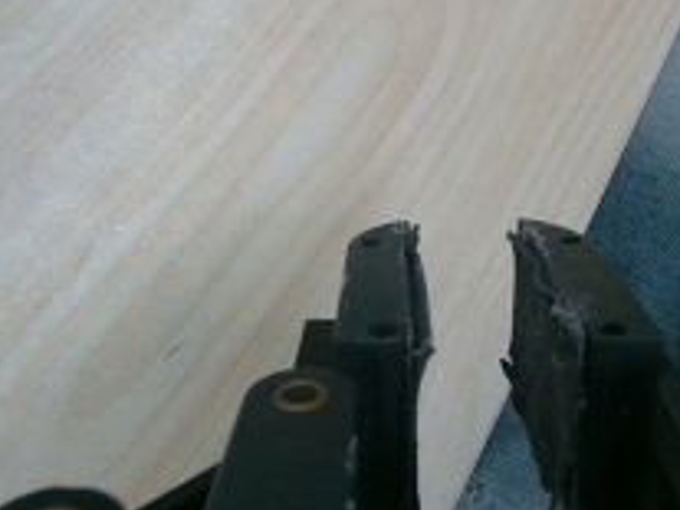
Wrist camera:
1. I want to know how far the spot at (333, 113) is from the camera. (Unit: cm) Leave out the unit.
17.7
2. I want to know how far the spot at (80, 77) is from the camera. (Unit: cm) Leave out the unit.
16.4
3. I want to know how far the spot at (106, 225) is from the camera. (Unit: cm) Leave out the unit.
15.7
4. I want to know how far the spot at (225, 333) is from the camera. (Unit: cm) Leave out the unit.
15.6
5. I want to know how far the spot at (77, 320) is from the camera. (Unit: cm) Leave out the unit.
15.0
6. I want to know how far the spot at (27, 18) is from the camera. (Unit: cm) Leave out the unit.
16.5
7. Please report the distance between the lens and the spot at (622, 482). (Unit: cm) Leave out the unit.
7.7
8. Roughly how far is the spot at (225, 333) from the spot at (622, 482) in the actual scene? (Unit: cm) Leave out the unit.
9.7
